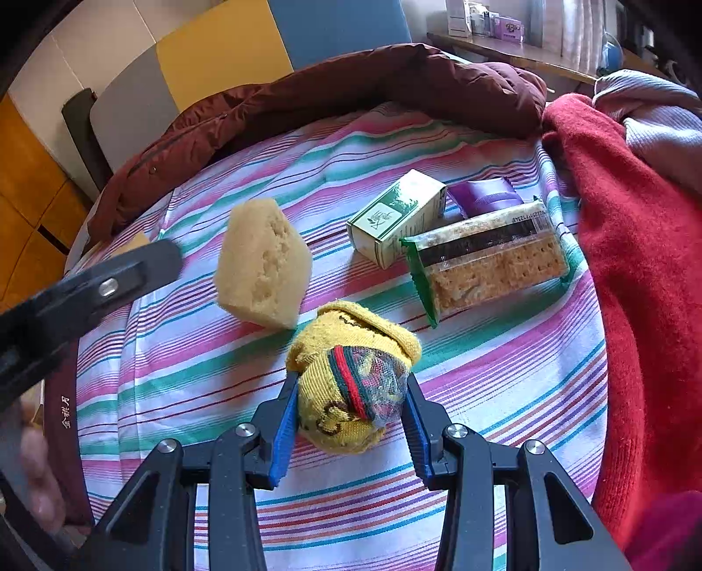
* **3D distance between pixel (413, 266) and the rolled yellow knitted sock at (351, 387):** 9.0 centimetres.
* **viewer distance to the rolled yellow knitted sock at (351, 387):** 9.7 centimetres.
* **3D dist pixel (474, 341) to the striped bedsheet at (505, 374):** 2.8 centimetres.
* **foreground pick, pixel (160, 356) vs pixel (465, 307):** Pixel (465, 307).
